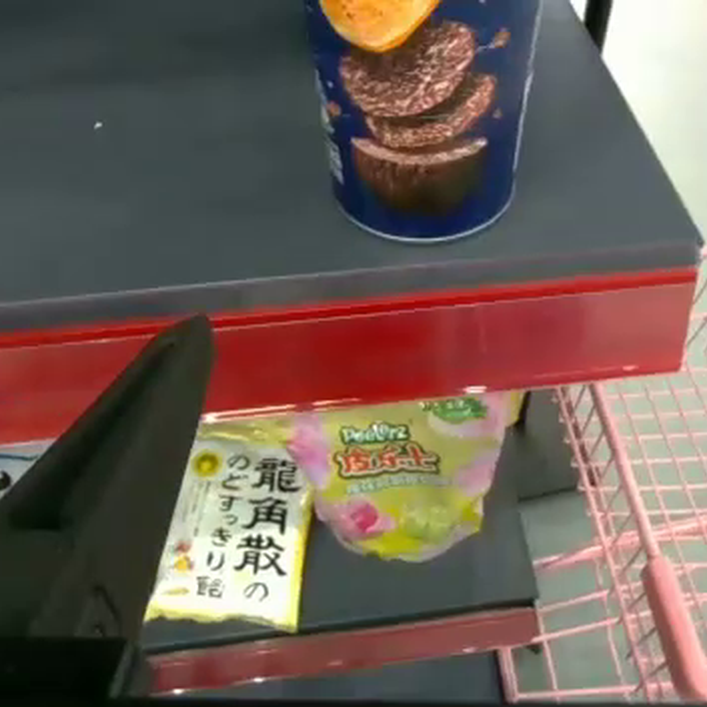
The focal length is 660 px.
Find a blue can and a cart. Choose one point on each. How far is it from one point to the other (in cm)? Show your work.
Blue can: at (425, 61), depth ≈ 16.8 cm
Cart: at (665, 611), depth ≈ 35.2 cm
Gap in the image plane ≈ 25.0 cm
Depth gap = 35.2 - 16.8 = 18.4 cm
Distance = √(gap in the image plane² + depth gap²) = √(25.0² + 18.4²) = 31.0 cm
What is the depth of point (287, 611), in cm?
54.5
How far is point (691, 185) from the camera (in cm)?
175.0
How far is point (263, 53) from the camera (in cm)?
30.3
